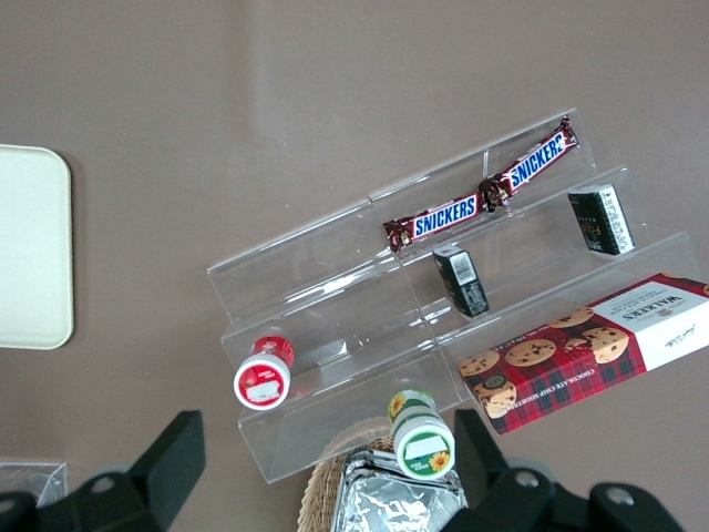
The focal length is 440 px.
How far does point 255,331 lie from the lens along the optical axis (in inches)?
21.76

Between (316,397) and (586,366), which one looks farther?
(316,397)

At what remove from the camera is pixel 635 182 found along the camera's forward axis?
59.2 cm

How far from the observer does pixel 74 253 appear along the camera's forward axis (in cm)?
56.9

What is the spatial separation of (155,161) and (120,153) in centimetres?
4.4

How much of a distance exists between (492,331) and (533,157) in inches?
8.32

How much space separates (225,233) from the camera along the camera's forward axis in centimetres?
57.3

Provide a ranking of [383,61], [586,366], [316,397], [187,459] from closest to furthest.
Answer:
[187,459], [586,366], [316,397], [383,61]

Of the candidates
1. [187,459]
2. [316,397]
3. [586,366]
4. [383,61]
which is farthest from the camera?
[383,61]

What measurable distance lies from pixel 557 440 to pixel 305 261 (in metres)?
0.441

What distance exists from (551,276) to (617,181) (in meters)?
0.146

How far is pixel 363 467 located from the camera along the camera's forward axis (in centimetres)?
52.2

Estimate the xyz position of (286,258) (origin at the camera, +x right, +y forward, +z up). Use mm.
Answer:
(-98, 578, 5)

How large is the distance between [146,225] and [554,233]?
54.1 centimetres

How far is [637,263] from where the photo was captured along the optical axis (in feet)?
1.789

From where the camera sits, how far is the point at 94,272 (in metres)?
0.573

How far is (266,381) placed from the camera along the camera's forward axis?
0.389 m

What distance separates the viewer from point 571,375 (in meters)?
0.376

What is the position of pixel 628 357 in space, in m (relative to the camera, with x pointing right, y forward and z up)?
(0.227, 0.377, -0.081)

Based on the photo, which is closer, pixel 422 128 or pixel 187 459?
pixel 187 459

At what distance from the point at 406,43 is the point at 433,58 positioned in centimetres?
3.9

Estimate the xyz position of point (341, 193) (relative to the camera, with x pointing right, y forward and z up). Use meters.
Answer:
(-0.026, 0.575, 0.091)
